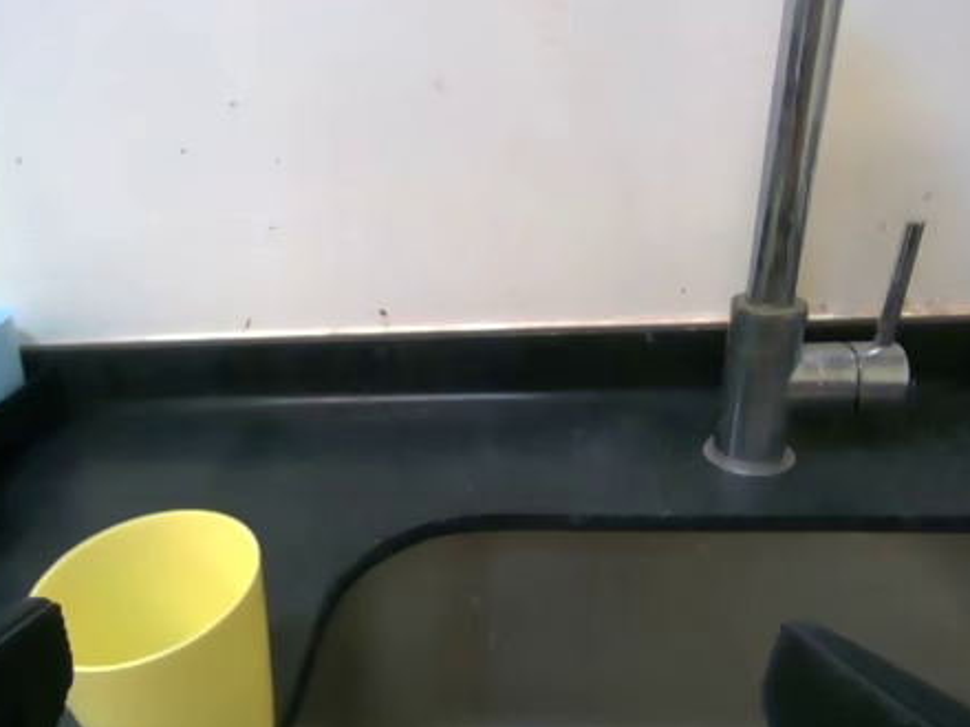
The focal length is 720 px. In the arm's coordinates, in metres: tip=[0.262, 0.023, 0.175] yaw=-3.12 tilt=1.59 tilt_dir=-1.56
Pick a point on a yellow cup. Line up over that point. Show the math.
Yellow cup: pixel (164, 626)
Spot straight below the gripper: below the image
Gap right in the image ≈ -0.109 m
Gap up in the image ≈ 0.121 m
Image right, in the arm's axes = (cos(yaw), sin(yaw)) = (cos(-3.12), sin(-3.12)) = (-1.000, -0.022)
Image up, in the arm's axes = (-sin(yaw), cos(yaw)) = (0.022, -1.000)
Move = gap right × image right + gap up × image up = -0.109 × (-1.000, -0.022) + 0.121 × (0.022, -1.000) = (0.112, -0.119) m
New position = tip + move = (0.262, 0.023) + (0.112, -0.119) = (0.374, -0.096) m
Length of the move = √(0.112² + (-0.119)²) = 0.163 m
Lined up before moving (within 0.02 m)? 0.163 ≥ 0.02, so no
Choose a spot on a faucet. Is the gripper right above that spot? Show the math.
Faucet: pixel (781, 241)
Spot straight below the gripper: below the image
Gap right in the image ≈ 0.166 m
Gap up in the image ≈ 0.271 m
Image right, in the arm's axes = (cos(yaw), sin(yaw)) = (cos(-3.12), sin(-3.12)) = (-1.000, -0.022)
Image up, in the arm's axes = (-sin(yaw), cos(yaw)) = (0.022, -1.000)
Move = gap right × image right + gap up × image up = 0.166 × (-1.000, -0.022) + 0.271 × (0.022, -1.000) = (-0.160, -0.275) m
New position = tip + move = (0.262, 0.023) + (-0.160, -0.275) = (0.102, -0.252) m
Length of the move = √((-0.160)² + (-0.275)²) = 0.318 m
Lined up (within 0.02 m)? 0.318 ≥ 0.02, so no
